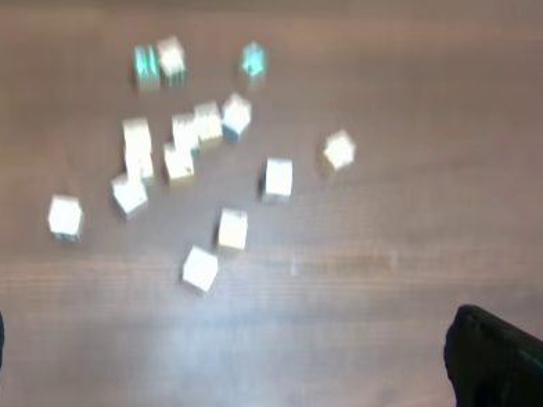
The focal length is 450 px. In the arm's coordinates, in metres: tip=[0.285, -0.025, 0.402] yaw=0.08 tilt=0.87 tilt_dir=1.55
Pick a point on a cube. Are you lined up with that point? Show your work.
Cube: pixel (64, 213)
Spot straight below the gripper: (156, 356)
Offset right in the picture: about -0.107 m
Offset up in the picture: about 0.141 m
Picture right, in the arm's axes = (cos(yaw), sin(yaw)) = (cos(0.08), sin(0.08)) = (0.997, 0.080)
Picture up, in the arm's axes = (-sin(yaw), cos(yaw)) = (-0.080, 0.997)
Move = offset right * picture right + offset up * picture up = -0.107 * (0.997, 0.080) + 0.141 * (-0.080, 0.997) = (-0.118, 0.132) m
New position = tip + move = (0.285, -0.025) + (-0.118, 0.132) = (0.167, 0.107) m
Length of the move = sqrt((-0.118)^2 + 0.132^2) = 0.177 m
Lined up (within 0.02 m)? 0.177 >= 0.02, so no
